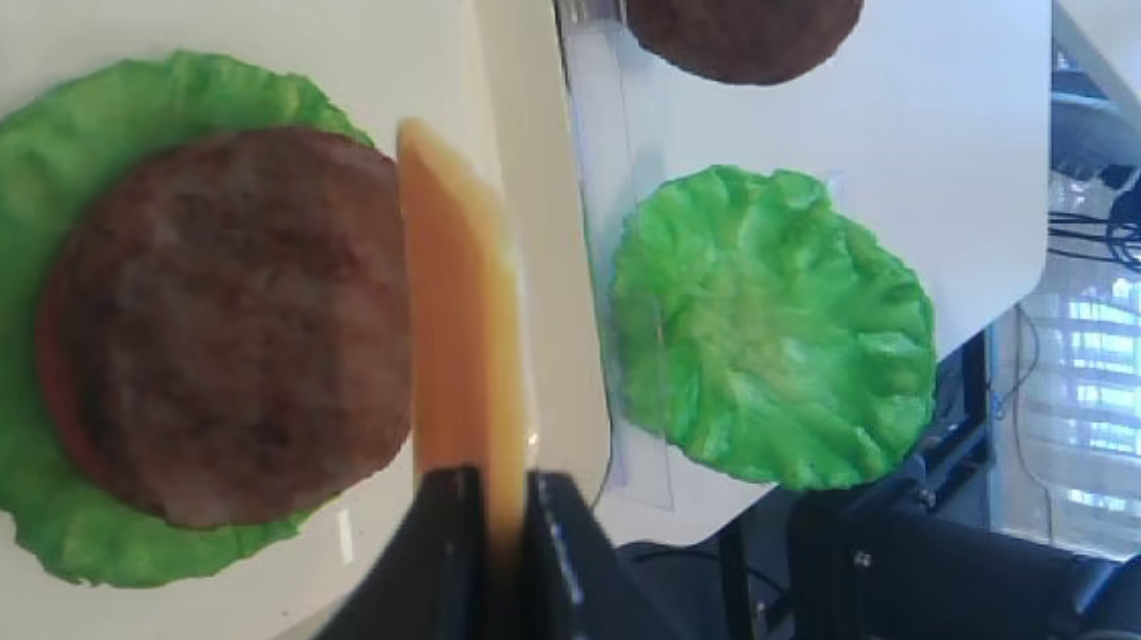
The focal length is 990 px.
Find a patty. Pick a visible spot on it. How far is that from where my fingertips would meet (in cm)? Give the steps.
Where the fingertips would meet: at (500, 512), depth: about 12.1 cm
Patty: at (226, 307), depth: about 20.7 cm
Ahead = object depth - fingertip depth = 20.7 - 12.1 = 8.6 cm
Right of the fingertips: about -5.6 cm
Down from the fingertips: about -2.3 cm
Distance = sqrt(ahead^2 + right^2 + down^2) = sqrt(8.6^2 + (-5.6)^2 + (-2.3)^2) = 10.5 cm
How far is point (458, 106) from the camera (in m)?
0.299
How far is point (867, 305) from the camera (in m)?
0.313
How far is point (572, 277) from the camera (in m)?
0.317
